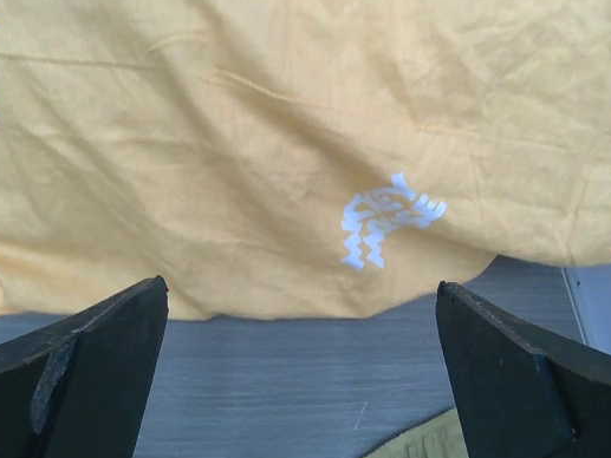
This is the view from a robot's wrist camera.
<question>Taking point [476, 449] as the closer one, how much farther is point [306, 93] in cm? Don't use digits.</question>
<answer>seventeen centimetres</answer>
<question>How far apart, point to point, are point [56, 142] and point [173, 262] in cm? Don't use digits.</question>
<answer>twelve centimetres</answer>
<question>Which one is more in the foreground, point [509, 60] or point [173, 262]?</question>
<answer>point [509, 60]</answer>
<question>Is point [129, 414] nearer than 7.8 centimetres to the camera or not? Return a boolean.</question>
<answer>false</answer>
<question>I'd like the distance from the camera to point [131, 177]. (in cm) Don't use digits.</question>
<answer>thirty-two centimetres</answer>
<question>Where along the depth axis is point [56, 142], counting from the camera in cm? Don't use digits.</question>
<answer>thirty-one centimetres</answer>
